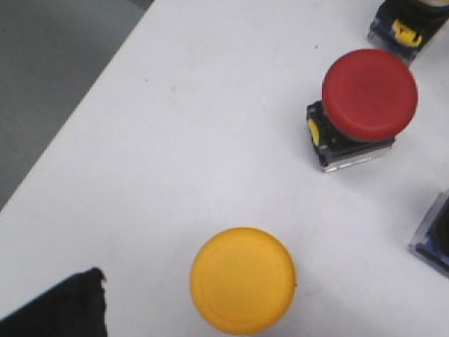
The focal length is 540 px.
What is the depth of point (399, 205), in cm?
28.3
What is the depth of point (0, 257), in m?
0.26
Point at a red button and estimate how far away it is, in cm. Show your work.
Location: (369, 93)
Edges: (322, 95), (417, 95)
Span in the image = 417 - 322 = 95 px
Physical span ≈ 3.7 cm
Distance = focal length · physical span / span in the image = 540 · 3.7 / 95 = 21.0 cm
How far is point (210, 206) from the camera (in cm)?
27.5
